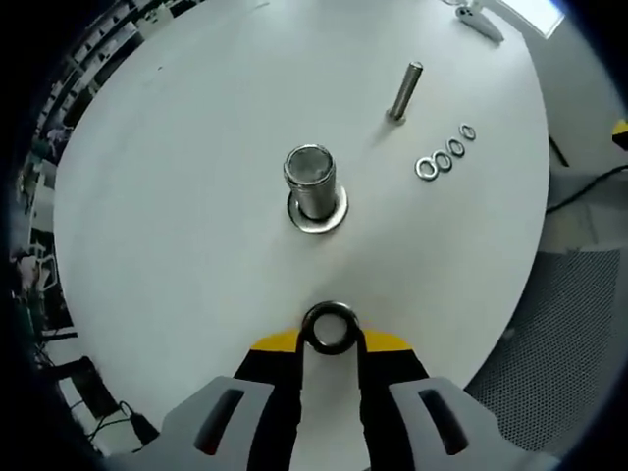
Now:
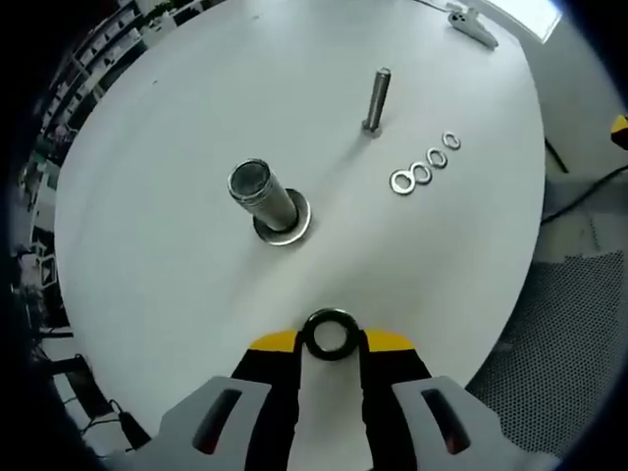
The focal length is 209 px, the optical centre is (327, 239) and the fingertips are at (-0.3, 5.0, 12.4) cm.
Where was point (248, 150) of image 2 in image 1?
[267, 139]
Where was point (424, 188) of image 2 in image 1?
[445, 176]
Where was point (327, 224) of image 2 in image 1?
[360, 211]
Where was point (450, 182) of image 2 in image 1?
[467, 171]
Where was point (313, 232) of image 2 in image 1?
[346, 218]
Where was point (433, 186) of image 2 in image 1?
[452, 175]
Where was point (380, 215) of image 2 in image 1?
[407, 201]
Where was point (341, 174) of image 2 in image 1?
[370, 160]
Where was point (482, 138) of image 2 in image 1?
[494, 131]
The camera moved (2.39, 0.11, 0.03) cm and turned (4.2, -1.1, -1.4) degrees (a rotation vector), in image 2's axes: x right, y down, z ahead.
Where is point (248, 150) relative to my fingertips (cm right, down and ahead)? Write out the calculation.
Match in image 1: (267, 139)
Lens distortion: too large to triangulate
Depth ≈ 14.6 cm
Right of the camera ≈ -6.2 cm
Down from the camera ≈ -7.0 cm
From the fingertips = (right, down, depth) - fingertips = (-6.2, -7.0, 14.6) - (-0.3, 5.0, 12.4) = (-5.9, -12.0, 2.2) cm
Between the fingers? no
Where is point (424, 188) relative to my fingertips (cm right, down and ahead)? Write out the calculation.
Match in image 1: (445, 176)
Lens distortion: too large to triangulate
Depth ≈ 13.8 cm
Right of the camera ≈ 7.1 cm
Down from the camera ≈ -3.7 cm
From the fingertips = (right, down, depth) - fingertips = (7.1, -3.7, 13.8) - (-0.3, 5.0, 12.4) = (7.4, -8.7, 1.4) cm
Between the fingers? no
